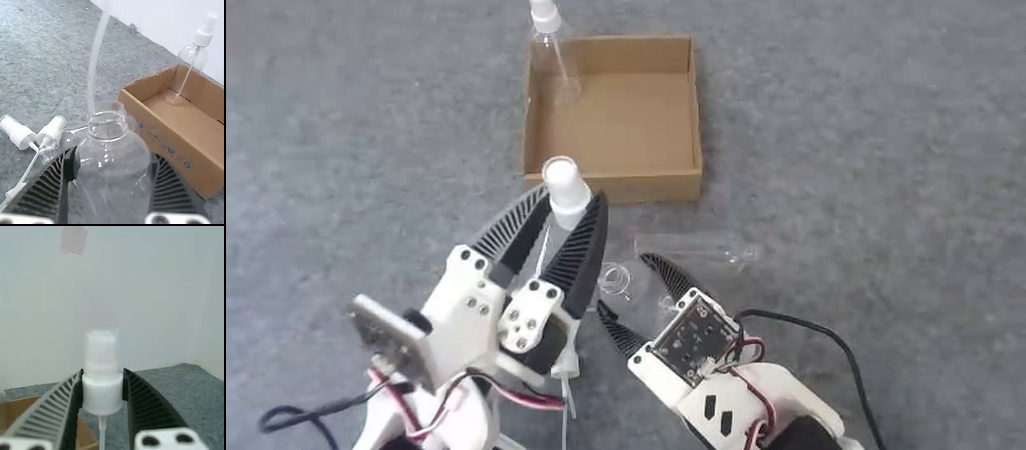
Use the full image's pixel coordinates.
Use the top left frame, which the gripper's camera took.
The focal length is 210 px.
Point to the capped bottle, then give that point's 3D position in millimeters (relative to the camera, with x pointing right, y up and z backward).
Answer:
(191, 60), at (117, 76, -312)

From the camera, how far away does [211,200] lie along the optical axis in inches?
9.40

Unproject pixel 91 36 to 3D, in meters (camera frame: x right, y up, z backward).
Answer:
(-0.046, 0.172, -0.479)

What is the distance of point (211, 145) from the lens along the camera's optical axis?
0.303m

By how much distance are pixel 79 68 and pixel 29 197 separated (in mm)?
310

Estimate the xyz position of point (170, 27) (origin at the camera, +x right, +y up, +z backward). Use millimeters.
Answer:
(138, 196, -492)

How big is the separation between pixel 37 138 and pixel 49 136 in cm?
1.4

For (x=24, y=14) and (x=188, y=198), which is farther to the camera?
(x=24, y=14)

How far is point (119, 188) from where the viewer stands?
4.35 inches

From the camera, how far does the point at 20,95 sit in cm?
29.2

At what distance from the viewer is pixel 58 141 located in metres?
0.244

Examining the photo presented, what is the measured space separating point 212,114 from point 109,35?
0.295 m

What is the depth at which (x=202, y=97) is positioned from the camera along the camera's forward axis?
349 mm

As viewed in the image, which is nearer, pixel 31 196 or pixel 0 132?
pixel 31 196

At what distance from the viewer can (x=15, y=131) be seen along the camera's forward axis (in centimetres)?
23.1

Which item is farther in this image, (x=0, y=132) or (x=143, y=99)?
(x=143, y=99)

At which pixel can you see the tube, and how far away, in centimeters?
(96, 60), 39.6 centimeters

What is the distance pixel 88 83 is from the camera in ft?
1.136

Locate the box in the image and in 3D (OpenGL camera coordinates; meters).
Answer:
(158, 135), at (0.054, -0.028, -0.246)

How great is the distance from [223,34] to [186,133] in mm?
243
